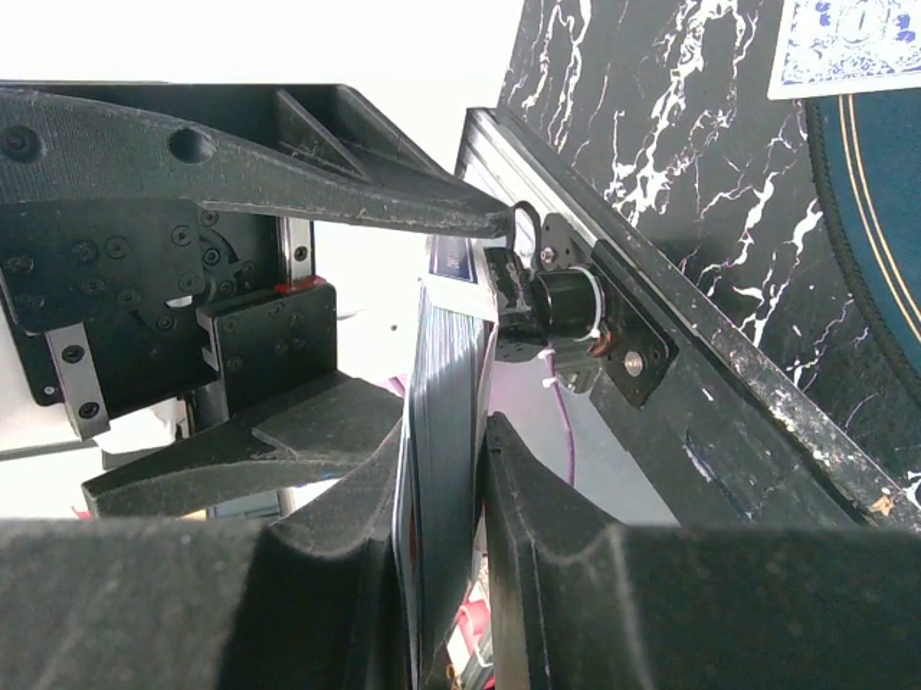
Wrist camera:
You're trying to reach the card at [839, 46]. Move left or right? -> Right.
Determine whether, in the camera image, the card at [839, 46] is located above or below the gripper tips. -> Above.
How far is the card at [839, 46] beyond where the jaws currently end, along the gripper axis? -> 21.5 cm.
